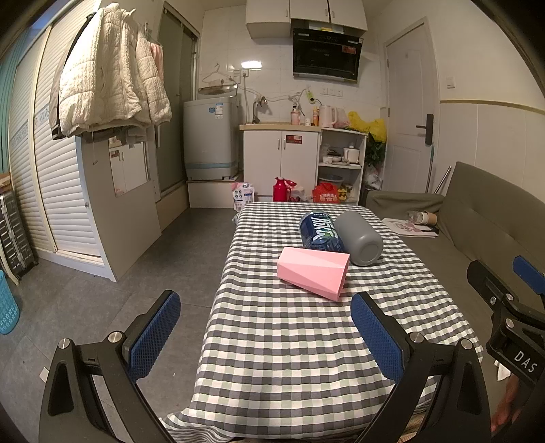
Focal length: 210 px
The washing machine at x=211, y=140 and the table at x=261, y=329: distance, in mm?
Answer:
1844 millimeters
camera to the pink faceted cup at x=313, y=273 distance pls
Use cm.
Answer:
27.1 centimeters
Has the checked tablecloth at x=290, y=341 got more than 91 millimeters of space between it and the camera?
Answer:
Yep
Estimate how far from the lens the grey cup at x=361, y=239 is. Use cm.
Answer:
32.5 centimeters
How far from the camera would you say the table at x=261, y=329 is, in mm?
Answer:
237 millimeters
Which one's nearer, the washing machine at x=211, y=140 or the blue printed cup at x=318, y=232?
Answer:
The blue printed cup
